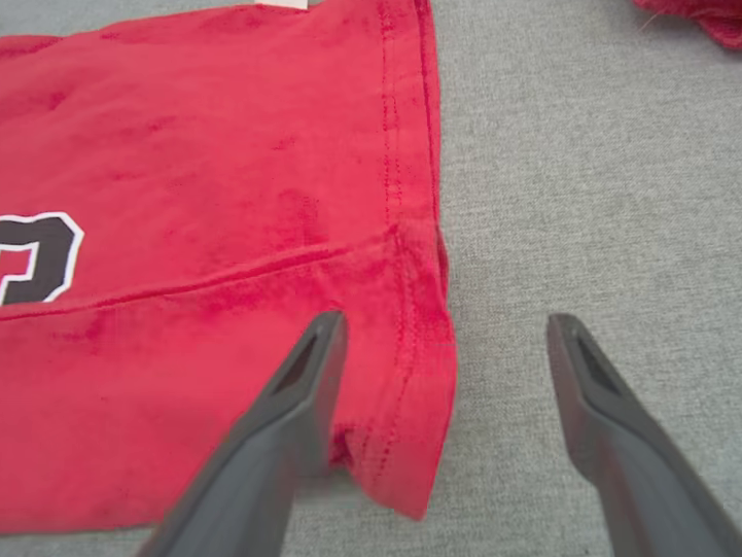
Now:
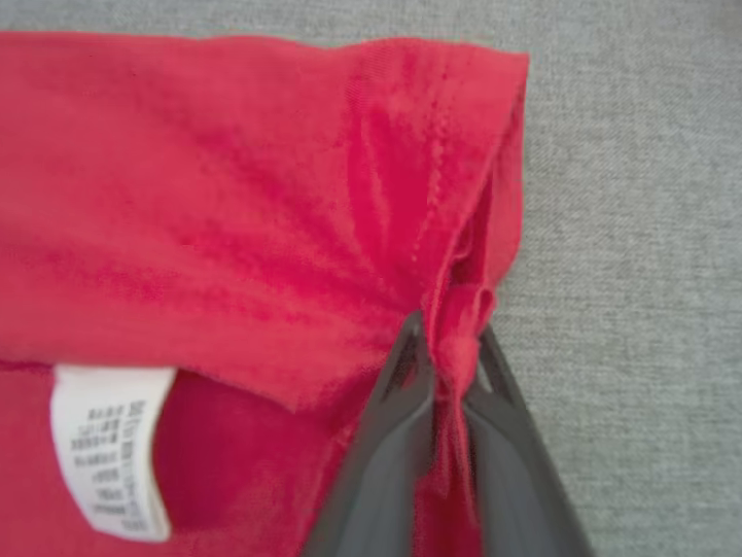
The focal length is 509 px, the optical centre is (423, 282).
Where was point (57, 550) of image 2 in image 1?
[231, 363]
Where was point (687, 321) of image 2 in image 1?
[580, 199]
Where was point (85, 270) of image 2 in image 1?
[228, 225]
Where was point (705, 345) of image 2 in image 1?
[592, 210]
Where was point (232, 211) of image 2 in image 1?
[303, 183]
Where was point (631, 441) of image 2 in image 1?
[550, 265]
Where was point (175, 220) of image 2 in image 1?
[273, 193]
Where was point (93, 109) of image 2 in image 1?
[218, 148]
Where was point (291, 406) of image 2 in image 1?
[349, 268]
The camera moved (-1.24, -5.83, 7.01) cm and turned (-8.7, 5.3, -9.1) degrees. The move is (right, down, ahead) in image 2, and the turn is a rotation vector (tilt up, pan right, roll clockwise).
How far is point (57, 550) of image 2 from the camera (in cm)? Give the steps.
Match in image 1: (231, 363)
Lens distortion: too large to triangulate
Estimated depth ≈ 9.0 cm
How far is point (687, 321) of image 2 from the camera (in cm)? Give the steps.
Match in image 1: (580, 199)
Lens distortion: small
With the camera's turn undone = (580, 199) rotated by (8.7, -5.3, 9.1) degrees = (551, 143)
Shift in y = 143 - 321 = -178 px
Pixels from centre = 143 - 282 = -139 px
Depth = (focal length * move down - pixels from centre * move ahead) / shift = (509 * (-5.83) - (-139) * 7.01) / (-178) = (-2967.47 - (-974.39)) / (-178) = -1993.08 / (-178) = 11.2 cm
